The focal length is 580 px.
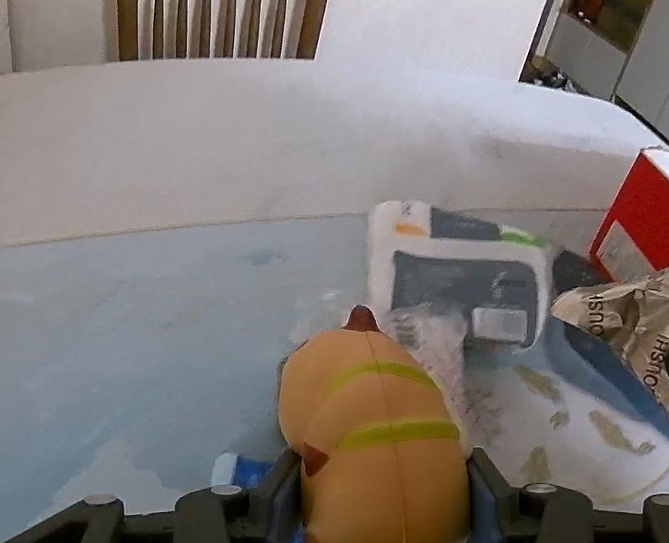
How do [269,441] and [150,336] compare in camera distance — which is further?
[150,336]

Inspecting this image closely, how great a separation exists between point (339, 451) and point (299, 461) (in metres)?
0.013

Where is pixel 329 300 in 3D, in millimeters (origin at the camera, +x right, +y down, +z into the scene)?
(-4, 19, 373)

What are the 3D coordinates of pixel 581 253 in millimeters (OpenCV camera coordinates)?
(212, -18, 464)

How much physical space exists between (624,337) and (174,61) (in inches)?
22.48

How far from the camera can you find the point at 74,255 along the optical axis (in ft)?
1.204

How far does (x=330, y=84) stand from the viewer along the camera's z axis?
0.619m

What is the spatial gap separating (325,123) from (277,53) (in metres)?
0.790

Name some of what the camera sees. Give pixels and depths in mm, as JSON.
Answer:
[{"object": "table", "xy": [81, 305], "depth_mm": 336}, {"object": "orange squishy toy", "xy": [378, 451], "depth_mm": 118}]

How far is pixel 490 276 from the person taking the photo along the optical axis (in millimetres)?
341

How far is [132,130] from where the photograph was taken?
1.616 feet

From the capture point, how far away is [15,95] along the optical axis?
0.523 m

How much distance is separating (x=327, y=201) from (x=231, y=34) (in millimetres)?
901

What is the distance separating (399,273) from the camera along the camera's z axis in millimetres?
333

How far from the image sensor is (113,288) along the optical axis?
351 mm

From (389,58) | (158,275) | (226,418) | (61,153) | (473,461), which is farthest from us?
(389,58)

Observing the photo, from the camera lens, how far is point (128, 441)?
10.78 inches

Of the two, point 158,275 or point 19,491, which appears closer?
point 19,491
